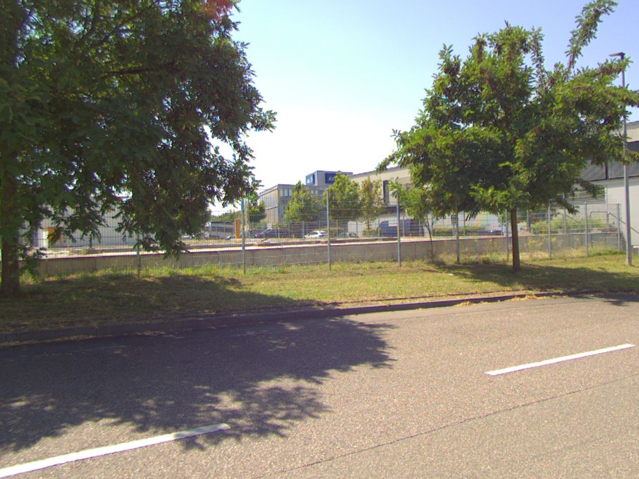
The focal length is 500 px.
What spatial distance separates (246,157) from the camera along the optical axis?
836 centimetres

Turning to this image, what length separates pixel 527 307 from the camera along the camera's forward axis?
407 inches

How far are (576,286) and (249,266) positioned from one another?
8.50 meters

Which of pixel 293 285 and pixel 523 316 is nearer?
pixel 523 316

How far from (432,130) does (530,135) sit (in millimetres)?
3164

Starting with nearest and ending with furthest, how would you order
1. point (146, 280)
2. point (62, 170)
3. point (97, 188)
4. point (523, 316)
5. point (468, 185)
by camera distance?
point (62, 170) < point (97, 188) < point (523, 316) < point (146, 280) < point (468, 185)

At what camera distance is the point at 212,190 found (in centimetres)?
973

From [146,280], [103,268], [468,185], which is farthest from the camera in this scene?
[468,185]

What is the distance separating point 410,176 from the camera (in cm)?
1598

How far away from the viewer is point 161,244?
862 cm

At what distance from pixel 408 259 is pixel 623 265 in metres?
7.83

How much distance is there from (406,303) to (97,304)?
560cm

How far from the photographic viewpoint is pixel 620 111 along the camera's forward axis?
13.7m

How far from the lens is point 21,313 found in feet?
24.0

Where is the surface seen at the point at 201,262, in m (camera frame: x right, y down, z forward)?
(-3.05, 0.56, 12.93)

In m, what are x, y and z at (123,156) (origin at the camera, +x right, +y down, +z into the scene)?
(-2.45, -1.00, 6.24)

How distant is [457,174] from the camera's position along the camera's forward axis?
46.9ft

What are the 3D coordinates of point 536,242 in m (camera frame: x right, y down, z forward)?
(8.87, 0.11, 20.87)

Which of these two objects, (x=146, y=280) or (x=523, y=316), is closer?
(x=523, y=316)

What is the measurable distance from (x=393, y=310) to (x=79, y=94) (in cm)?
617

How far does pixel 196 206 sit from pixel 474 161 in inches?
334

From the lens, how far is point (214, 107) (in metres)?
7.23

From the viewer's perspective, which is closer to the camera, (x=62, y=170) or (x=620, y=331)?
(x=62, y=170)
